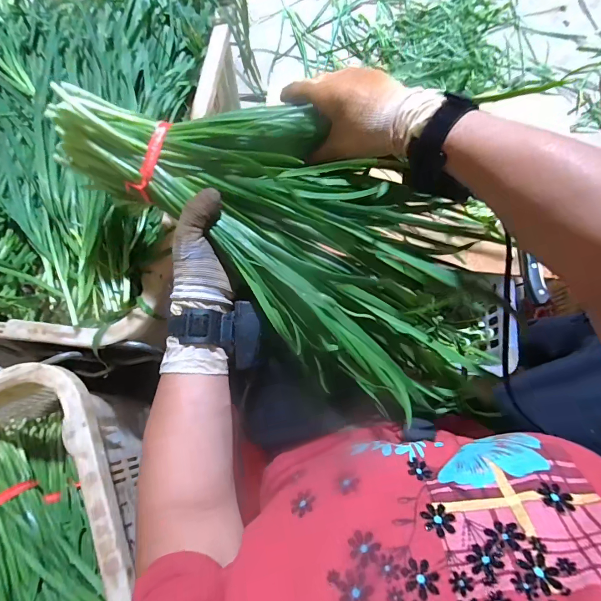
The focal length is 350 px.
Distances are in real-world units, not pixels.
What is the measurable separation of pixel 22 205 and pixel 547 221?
63.3 cm

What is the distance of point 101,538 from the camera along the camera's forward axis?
1.170 ft

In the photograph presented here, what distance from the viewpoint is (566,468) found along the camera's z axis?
210 millimetres

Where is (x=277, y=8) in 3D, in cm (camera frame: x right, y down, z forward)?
(-7.1, -92.4, 111.2)

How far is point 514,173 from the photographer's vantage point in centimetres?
24.5

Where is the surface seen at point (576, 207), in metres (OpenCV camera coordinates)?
(0.171, -0.058, 0.218)

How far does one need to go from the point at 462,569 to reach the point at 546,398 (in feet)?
0.990

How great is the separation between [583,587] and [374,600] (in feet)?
0.305

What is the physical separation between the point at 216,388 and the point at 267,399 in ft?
0.255

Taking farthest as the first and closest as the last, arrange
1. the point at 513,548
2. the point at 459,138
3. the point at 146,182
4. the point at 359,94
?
the point at 146,182
the point at 359,94
the point at 459,138
the point at 513,548

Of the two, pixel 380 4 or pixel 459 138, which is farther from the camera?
pixel 380 4

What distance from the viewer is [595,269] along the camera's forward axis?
0.722 ft

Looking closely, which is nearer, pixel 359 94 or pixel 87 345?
pixel 359 94

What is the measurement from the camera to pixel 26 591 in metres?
0.371

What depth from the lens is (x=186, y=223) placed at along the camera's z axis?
0.338 meters

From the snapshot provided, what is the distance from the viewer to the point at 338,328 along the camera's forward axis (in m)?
0.348

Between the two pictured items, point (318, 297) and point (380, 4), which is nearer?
point (318, 297)

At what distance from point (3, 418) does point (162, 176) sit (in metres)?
0.408

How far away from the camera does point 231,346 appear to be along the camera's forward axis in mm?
362

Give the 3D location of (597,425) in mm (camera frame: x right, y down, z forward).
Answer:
(284, 120, 337)

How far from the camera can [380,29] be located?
1.055 metres

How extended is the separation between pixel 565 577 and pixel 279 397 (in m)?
0.288

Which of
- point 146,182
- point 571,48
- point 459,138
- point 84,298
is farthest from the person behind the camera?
point 571,48
